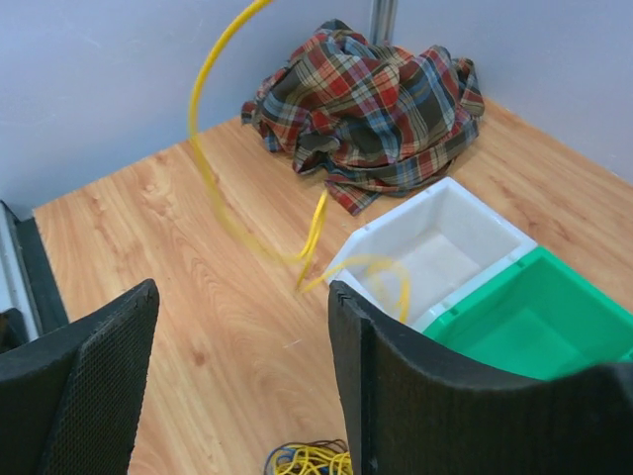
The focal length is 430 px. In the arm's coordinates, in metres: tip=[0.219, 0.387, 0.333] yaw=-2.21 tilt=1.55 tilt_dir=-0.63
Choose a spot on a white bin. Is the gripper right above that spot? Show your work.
White bin: pixel (452, 241)
Where the gripper would land: (284, 469)
Error right in the image ≈ 0.213 m
Error up in the image ≈ 0.244 m
Image right, in the arm's axes = (cos(yaw), sin(yaw)) = (cos(-2.21), sin(-2.21)) = (-0.597, -0.803)
Image up, in the arm's axes = (-sin(yaw), cos(yaw)) = (0.803, -0.597)
Move = error right · image right + error up · image up = 0.213 · (-0.597, -0.803) + 0.244 · (0.803, -0.597) = (0.069, -0.317) m
Target = tip + move = (0.219, 0.387) + (0.069, -0.317) = (0.288, 0.070) m
Distance to move = √(0.069² + (-0.317)²) = 0.324 m
Lined up (within 0.02 m)? 0.324 ≥ 0.02, so no
